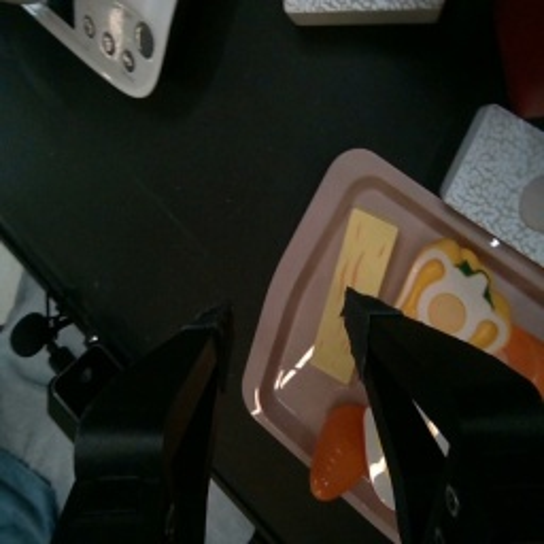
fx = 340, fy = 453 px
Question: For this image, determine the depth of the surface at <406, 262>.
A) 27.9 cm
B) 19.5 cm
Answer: B)

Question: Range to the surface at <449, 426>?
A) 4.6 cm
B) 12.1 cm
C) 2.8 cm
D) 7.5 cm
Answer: D)

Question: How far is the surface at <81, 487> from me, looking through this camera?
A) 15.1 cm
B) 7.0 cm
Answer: B)

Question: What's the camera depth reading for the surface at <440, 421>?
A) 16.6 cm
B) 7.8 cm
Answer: B)

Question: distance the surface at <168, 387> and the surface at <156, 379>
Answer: 0.6 cm

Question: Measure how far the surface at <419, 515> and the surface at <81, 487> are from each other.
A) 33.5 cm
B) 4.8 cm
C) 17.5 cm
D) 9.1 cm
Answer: D)

